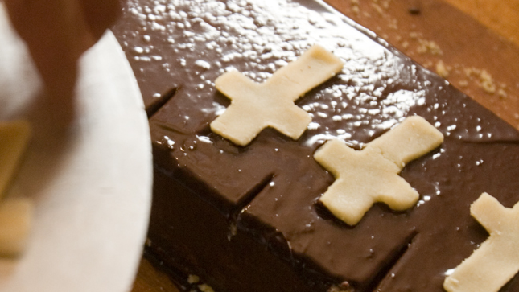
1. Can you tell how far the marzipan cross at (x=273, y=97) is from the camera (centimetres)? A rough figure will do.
Looks like 38 cm.
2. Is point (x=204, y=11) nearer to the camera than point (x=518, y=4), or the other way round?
Pretty sure it's point (x=204, y=11).
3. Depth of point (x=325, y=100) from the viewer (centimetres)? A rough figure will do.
39 cm.
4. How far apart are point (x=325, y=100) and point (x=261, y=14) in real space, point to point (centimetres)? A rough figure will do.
The distance is about 4 cm.
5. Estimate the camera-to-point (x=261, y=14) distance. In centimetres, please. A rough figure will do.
Close to 41 cm.
